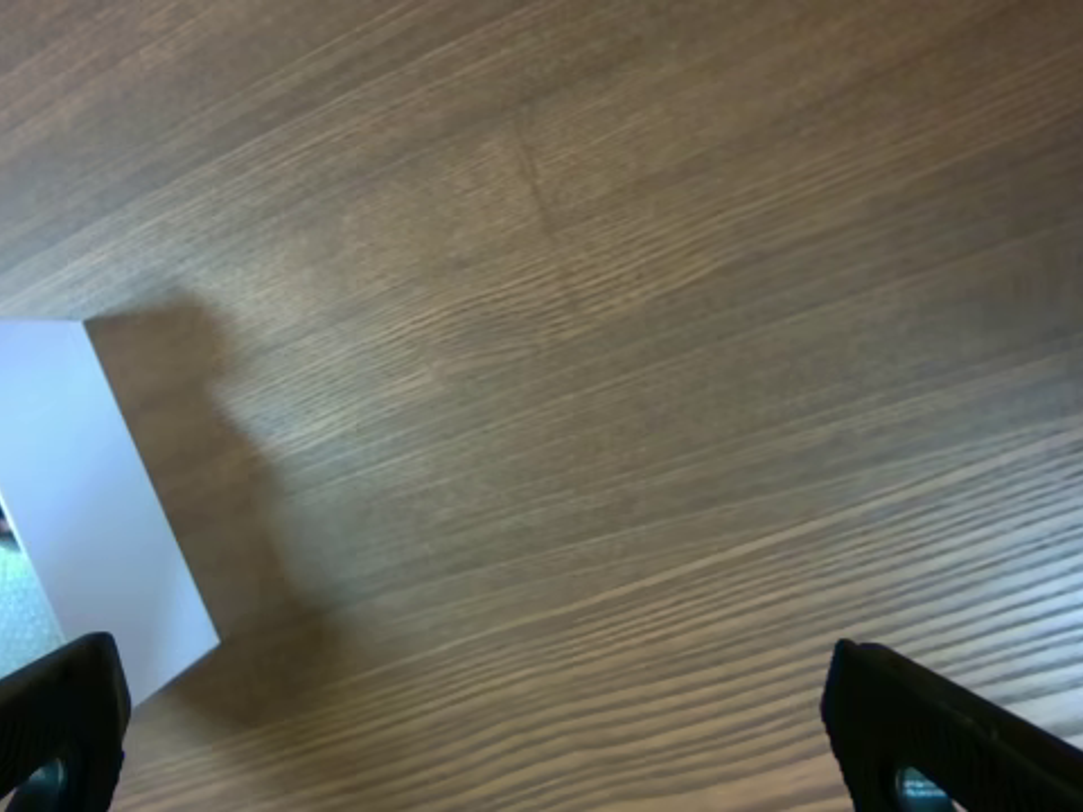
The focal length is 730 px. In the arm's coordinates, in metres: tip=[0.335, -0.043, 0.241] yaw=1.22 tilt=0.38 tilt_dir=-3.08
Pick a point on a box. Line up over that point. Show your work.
Box: at (21, 373)
Spot straight below the gripper: (581, 433)
Error right in the picture ≈ -0.258 m
Error up in the picture ≈ 0.027 m
Picture right, in the arm's axes = (cos(yaw), sin(yaw)) = (cos(1.22), sin(1.22)) = (0.344, 0.939)
Picture up, in the arm's axes = (-sin(yaw), cos(yaw)) = (-0.939, 0.344)
Move = error right * picture right + error up * picture up = -0.258 * (0.344, 0.939) + 0.027 * (-0.939, 0.344) = (-0.114, -0.233) m
Target = tip + move = (0.335, -0.043) + (-0.114, -0.233) = (0.221, -0.276) m
Length of the move = sqrt((-0.114)^2 + (-0.233)^2) = 0.259 m
Lined up before moving (within 0.02 m)? 0.259 >= 0.02, so no
